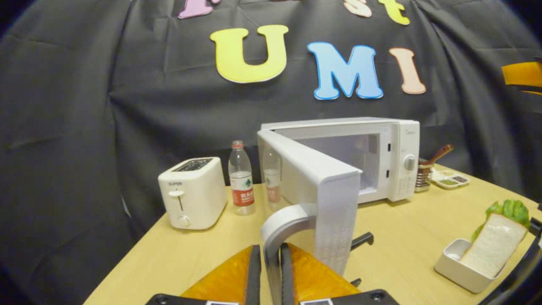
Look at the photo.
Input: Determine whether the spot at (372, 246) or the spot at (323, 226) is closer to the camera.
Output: The spot at (323, 226).
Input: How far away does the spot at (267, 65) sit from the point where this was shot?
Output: 794 millimeters.
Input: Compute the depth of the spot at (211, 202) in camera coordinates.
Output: 536 millimeters.
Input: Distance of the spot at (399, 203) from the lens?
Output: 530 millimeters.
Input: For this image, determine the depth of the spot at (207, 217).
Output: 507 millimeters.
